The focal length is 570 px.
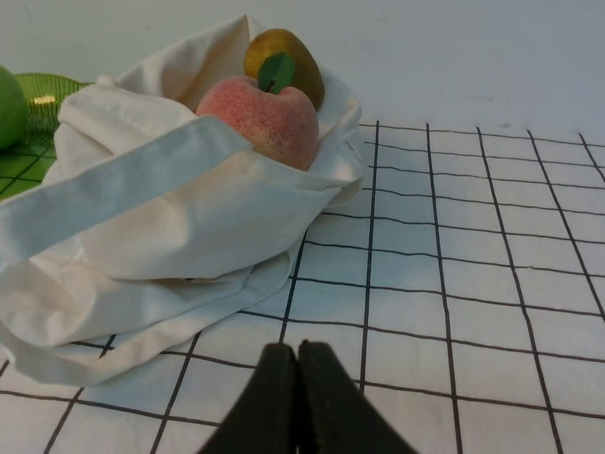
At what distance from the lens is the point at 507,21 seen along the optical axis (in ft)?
1.685

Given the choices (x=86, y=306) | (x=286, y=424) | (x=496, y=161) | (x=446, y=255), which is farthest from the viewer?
(x=496, y=161)

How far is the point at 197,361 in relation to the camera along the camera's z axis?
310mm

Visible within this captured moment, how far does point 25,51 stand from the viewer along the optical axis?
0.565m

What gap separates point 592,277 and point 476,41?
0.245 metres

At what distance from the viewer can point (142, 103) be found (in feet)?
1.027

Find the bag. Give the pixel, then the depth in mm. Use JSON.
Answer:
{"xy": [147, 221], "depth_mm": 283}

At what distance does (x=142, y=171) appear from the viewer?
0.817 ft

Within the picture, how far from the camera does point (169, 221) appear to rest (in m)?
0.283

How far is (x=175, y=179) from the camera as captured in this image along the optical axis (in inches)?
10.19

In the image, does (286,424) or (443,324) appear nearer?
(286,424)

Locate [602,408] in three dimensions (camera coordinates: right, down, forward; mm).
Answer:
(154, 94, 301)

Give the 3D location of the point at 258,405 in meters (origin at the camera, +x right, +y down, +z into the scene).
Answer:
(-0.007, 0.028, 0.089)

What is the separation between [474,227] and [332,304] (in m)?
0.144

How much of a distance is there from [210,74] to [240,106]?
119mm

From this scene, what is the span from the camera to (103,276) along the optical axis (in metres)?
0.301

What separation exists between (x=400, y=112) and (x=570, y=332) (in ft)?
0.978

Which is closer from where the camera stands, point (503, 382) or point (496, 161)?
point (503, 382)
